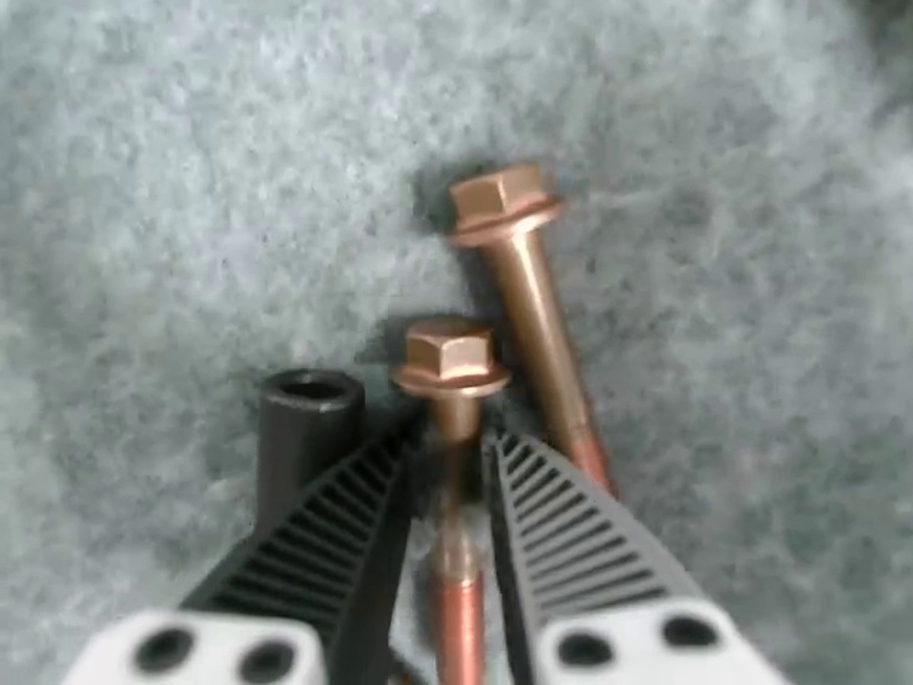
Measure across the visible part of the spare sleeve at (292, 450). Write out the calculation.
Actual span ≈ 1.5 cm
Opposite edges: (259, 450), (347, 452)
Span in pixels = √((347 - 259)² + (452 - 450)²) = 88 px
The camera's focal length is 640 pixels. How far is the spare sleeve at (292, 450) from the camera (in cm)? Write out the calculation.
Distance from the camera = focal length × actual span / span in pixels = 640 × 1.5 / 88 = 10.9 cm
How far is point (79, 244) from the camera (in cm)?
12.0
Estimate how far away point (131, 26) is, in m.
0.111
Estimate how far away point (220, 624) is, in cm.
7.5
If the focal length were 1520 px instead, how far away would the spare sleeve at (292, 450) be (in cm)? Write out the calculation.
Distance from the camera = focal length × actual span / span in pixels = 1520 × 1.5 / 88 = 25.9 cm
